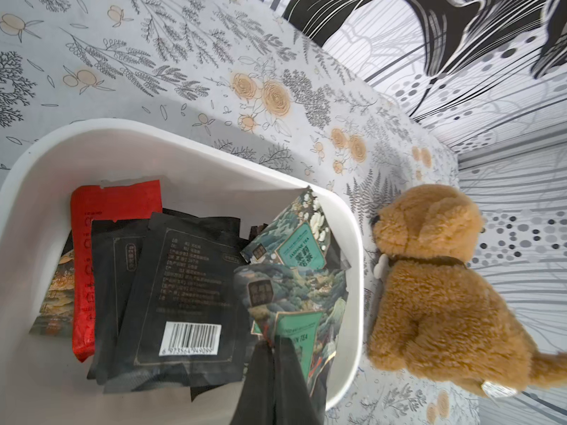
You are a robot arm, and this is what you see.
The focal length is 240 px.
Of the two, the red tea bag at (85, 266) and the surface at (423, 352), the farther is the surface at (423, 352).
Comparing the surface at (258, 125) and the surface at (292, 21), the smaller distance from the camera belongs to the surface at (258, 125).
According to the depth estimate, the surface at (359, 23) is 32.3 centimetres from the camera.
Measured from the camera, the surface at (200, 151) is 15.1 centimetres away.
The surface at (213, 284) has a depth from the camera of 15.1 centimetres.
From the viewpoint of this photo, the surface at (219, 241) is 16.1 centimetres away.
